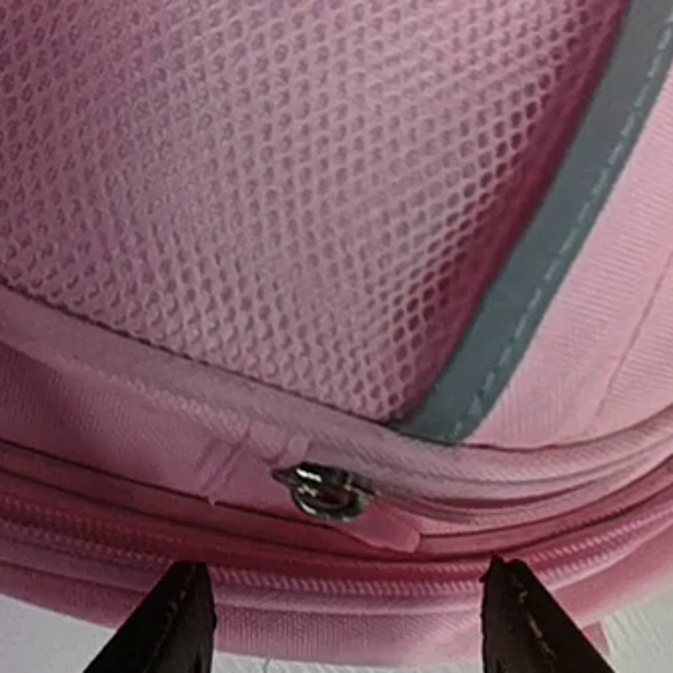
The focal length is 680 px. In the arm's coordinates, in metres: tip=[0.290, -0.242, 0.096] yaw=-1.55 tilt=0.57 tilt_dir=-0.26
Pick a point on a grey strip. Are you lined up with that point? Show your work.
Grey strip: at (457, 419)
Where the gripper would land: (346, 558)
Error right in the picture ≈ 0.013 m
Error up in the picture ≈ 0.027 m
Picture right, in the arm's axes = (cos(yaw), sin(yaw)) = (cos(-1.55), sin(-1.55)) = (0.021, -1.000)
Picture up, in the arm's axes = (-sin(yaw), cos(yaw)) = (1.000, 0.021)
Move = error right × picture right + error up × picture up = 0.013 × (0.021, -1.000) + 0.027 × (1.000, 0.021) = (0.027, -0.012) m
Goal = tip + move = (0.290, -0.242) + (0.027, -0.012) = (0.317, -0.254) m
Distance to move = √(0.027² + (-0.012)²) = 0.030 m
Lined up (within 0.02 m)? 0.030 ≥ 0.02, so no
